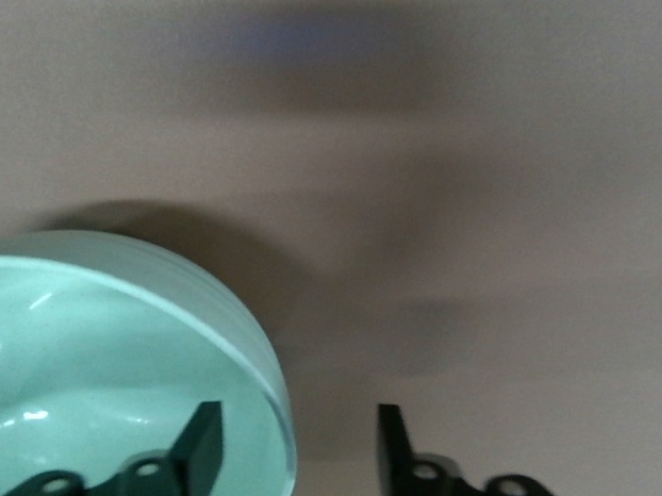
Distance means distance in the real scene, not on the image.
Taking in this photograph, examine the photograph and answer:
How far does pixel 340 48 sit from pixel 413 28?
21 mm

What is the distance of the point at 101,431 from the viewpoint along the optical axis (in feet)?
0.631

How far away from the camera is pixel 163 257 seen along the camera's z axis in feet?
0.449

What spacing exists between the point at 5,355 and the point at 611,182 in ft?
0.724

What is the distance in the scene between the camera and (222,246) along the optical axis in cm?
17.2

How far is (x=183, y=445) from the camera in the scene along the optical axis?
0.129m

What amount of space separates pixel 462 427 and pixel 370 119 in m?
0.143

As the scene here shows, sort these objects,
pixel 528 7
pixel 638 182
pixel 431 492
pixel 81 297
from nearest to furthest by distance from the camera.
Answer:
pixel 431 492
pixel 528 7
pixel 638 182
pixel 81 297

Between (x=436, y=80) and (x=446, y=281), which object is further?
(x=446, y=281)

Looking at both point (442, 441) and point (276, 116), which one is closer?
point (276, 116)

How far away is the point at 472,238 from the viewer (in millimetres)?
167

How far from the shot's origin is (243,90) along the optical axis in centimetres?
14.6

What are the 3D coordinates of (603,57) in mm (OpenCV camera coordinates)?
(80, -56, 138)

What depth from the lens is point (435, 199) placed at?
16.1 centimetres

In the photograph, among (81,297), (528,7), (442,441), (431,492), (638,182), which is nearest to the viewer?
(431,492)

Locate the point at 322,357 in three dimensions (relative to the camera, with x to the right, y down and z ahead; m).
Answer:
(-0.004, 0.045, 0.194)

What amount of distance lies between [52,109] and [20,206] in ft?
0.130

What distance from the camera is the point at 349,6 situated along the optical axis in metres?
0.135

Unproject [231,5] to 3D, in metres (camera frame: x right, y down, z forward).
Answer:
(-0.028, -0.069, 0.136)

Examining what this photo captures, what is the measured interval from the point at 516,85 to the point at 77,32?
131mm

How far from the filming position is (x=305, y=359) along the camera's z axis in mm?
195

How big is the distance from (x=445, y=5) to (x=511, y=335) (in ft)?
0.400
